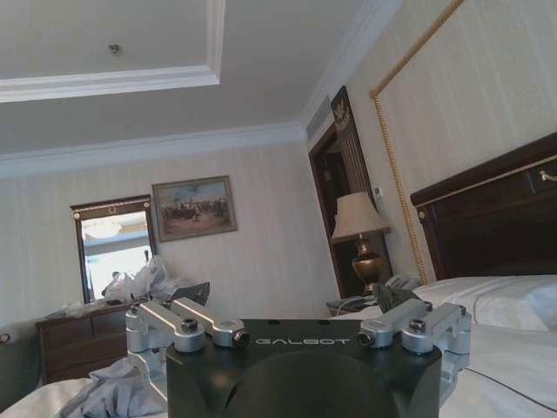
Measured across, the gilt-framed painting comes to 2.6 feet.
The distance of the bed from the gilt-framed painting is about 10.5 feet.
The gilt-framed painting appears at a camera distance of 11.7 feet.
